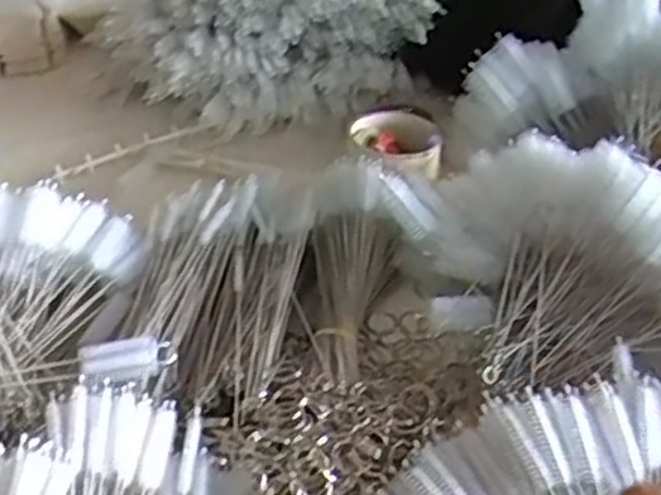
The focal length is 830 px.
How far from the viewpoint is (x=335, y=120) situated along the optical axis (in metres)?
0.847

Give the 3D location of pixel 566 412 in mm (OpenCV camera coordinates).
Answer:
(138, 97, 488)

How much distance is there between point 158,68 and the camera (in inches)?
32.81

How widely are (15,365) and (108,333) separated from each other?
0.070 m

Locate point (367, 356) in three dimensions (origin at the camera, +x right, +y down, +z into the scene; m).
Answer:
(0.028, 0.083, 0.632)

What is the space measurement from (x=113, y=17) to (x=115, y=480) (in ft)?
1.768

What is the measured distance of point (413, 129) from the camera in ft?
2.398

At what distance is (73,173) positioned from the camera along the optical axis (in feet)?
2.683

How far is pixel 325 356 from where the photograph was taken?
23.02 inches

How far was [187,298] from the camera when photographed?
632 mm

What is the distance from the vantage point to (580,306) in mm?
584

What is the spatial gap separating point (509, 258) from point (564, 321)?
0.063 m

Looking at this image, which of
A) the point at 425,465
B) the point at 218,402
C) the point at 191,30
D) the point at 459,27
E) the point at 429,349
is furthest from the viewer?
the point at 459,27

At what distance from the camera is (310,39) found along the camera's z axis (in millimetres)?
877

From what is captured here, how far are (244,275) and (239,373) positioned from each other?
0.302ft

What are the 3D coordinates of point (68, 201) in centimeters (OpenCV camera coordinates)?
(-20.8, -3.7, 66.0)

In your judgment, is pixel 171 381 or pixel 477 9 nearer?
pixel 171 381

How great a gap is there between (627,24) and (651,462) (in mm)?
413

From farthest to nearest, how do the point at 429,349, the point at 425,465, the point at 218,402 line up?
the point at 429,349 > the point at 218,402 > the point at 425,465

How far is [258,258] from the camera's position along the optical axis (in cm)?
64.7

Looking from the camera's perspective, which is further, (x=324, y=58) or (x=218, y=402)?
(x=324, y=58)

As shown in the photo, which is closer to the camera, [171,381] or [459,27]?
[171,381]

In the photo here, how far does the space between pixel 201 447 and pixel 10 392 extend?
0.456 ft
